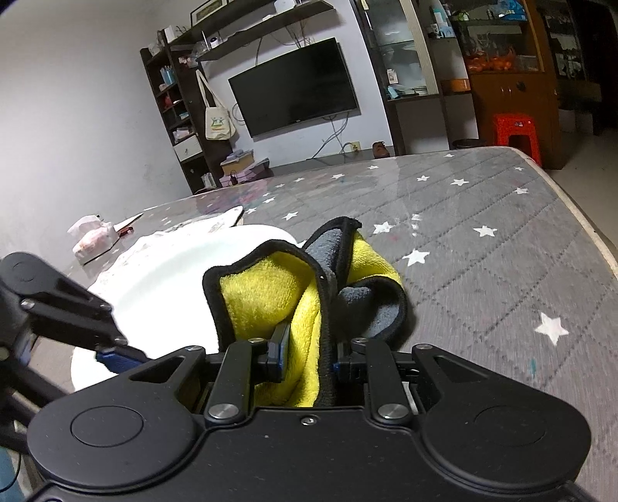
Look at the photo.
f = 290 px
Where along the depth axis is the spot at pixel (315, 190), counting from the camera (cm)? 46.4 cm
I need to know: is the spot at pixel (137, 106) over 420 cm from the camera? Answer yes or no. no
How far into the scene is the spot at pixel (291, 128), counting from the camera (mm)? 2370 mm
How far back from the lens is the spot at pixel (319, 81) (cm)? 200.0 cm
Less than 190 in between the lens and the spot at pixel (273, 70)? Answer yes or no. yes
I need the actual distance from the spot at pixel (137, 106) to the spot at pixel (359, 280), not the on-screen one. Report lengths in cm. 287.7 cm
